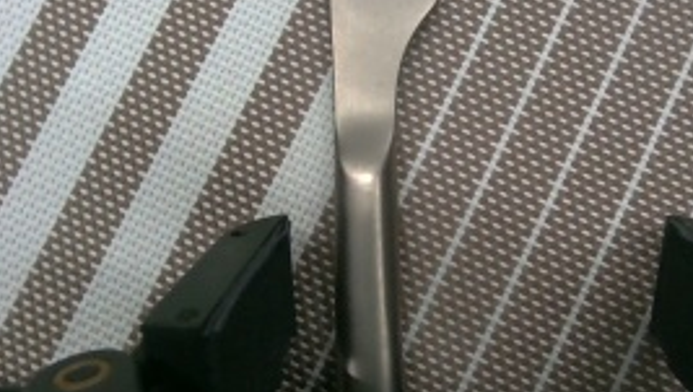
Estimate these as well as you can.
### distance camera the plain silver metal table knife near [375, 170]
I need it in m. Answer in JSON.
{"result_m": 0.10}

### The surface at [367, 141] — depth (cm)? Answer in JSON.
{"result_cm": 11}

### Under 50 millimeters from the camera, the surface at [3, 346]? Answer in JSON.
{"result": false}

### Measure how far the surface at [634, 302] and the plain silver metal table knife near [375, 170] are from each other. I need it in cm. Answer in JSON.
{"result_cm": 5}

